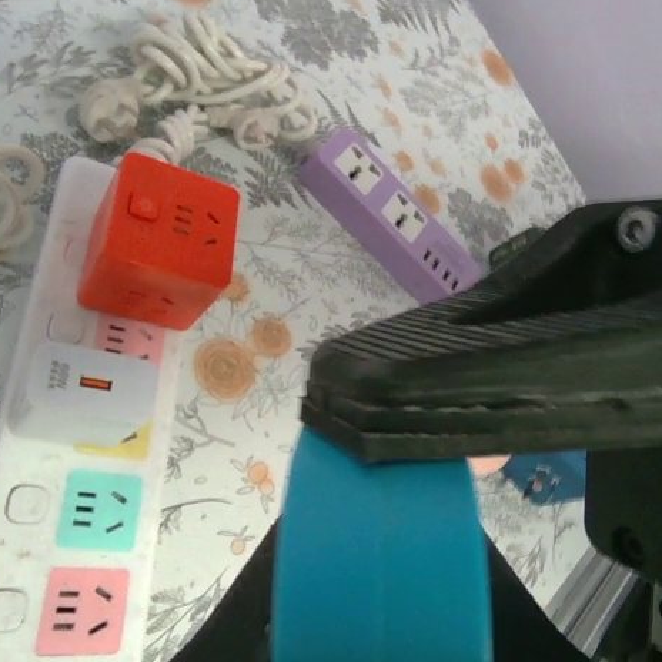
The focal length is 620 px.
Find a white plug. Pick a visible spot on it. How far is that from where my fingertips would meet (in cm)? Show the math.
Where the fingertips would meet: at (372, 541), depth ≈ 9.5 cm
White plug: at (87, 398), depth ≈ 24.8 cm
Forward = object depth − fingertip depth = 24.8 − 9.5 = 15.3 cm
Right of the fingertips ≈ -11.2 cm
Down from the fingertips ≈ -0.2 cm
Distance = √(forward² + right² + down²) = √(15.3² + (-11.2)² + (-0.2)²) = 19.0 cm
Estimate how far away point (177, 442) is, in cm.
34.4
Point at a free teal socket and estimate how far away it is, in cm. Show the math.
Position in the image: (99, 512)
Edge pixels: (95, 549), (103, 472)
Size in the image = √((103 − 95)² + (549 − 472)²) = 77 px
Physical size ≈ 3.4 cm
Distance from the camera = focal length × physical size ÷ size in the image = 620 × 3.4 ÷ 77 = 27.4 cm
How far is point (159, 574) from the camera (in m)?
0.315
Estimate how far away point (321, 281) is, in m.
0.444
